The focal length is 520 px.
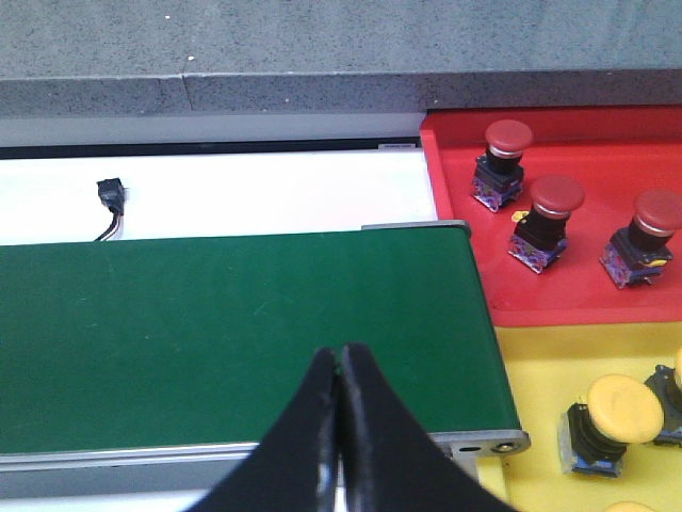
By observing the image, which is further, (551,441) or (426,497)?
(551,441)

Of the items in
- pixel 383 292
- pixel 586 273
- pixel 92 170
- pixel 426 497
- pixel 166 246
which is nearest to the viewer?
pixel 426 497

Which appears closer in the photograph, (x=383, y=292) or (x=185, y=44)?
(x=383, y=292)

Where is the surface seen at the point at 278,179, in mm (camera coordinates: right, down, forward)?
(-58, -63, 517)

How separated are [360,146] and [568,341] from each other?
28.1 centimetres

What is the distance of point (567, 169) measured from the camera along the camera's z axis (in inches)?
20.05

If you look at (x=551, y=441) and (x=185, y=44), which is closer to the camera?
(x=551, y=441)

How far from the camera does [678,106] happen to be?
1.617 ft

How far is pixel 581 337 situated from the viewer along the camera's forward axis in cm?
36.9

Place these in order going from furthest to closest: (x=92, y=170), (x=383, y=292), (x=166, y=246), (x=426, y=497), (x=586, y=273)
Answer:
1. (x=92, y=170)
2. (x=586, y=273)
3. (x=166, y=246)
4. (x=383, y=292)
5. (x=426, y=497)

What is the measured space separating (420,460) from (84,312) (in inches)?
12.41

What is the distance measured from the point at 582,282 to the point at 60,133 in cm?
50.4

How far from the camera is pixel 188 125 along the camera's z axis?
0.525 m

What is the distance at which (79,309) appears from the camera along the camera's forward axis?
33.6cm

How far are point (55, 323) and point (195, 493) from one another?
137 millimetres

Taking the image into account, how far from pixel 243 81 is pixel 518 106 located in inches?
9.92

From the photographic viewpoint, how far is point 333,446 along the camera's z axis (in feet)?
0.261

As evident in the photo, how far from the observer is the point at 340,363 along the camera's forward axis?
104 millimetres

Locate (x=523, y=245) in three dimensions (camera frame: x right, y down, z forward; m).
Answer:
(0.150, 0.002, 0.424)

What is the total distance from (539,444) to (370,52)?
1.151 ft

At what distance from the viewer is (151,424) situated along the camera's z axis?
11.33 inches

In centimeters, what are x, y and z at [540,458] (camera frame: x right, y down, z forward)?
(12.9, 13.6, 33.7)

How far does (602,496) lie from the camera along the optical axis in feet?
1.053
